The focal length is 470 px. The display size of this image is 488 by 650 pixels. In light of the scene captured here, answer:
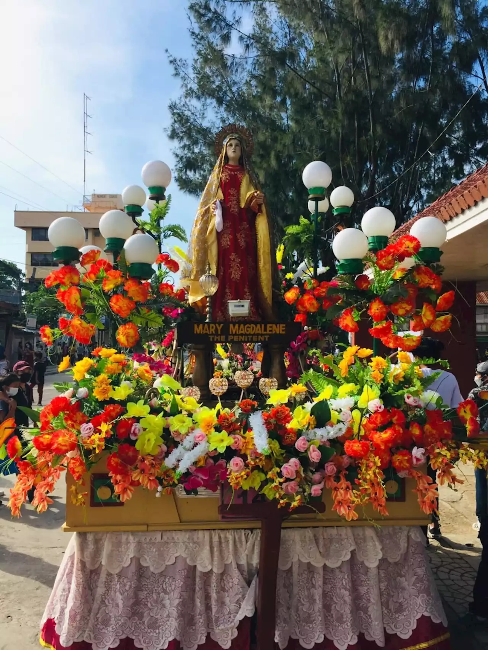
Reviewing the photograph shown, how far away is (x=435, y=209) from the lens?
6070 millimetres

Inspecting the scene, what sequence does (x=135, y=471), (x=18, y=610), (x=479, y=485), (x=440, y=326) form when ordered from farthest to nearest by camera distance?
1. (x=479, y=485)
2. (x=18, y=610)
3. (x=440, y=326)
4. (x=135, y=471)

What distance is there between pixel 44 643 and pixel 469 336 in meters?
9.42

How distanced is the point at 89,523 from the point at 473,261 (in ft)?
23.0

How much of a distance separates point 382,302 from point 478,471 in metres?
2.06

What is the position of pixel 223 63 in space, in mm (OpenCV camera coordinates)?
(-653, -8550, 15227)

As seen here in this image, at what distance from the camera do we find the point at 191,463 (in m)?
2.31

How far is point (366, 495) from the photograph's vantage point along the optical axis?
2393mm

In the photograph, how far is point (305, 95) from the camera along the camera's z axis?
13680 millimetres

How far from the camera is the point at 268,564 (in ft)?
7.96

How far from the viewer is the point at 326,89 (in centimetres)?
1372

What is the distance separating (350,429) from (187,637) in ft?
4.98

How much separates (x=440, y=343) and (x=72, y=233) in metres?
3.10

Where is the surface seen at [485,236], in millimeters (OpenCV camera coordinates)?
(2933, -1070, 5660)

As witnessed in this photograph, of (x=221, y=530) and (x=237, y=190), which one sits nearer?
(x=221, y=530)

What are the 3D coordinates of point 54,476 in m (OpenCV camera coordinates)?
(-1.00, 0.80, 2.46)

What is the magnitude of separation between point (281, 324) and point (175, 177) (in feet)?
44.4

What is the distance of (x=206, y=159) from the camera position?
15719 millimetres

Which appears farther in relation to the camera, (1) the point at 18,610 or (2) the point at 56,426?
(1) the point at 18,610

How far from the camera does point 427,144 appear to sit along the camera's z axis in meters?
13.2

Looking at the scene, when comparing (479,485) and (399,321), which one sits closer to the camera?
(399,321)

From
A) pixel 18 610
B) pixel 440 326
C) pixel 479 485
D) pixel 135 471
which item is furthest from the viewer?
pixel 479 485

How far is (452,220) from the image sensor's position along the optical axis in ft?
17.4
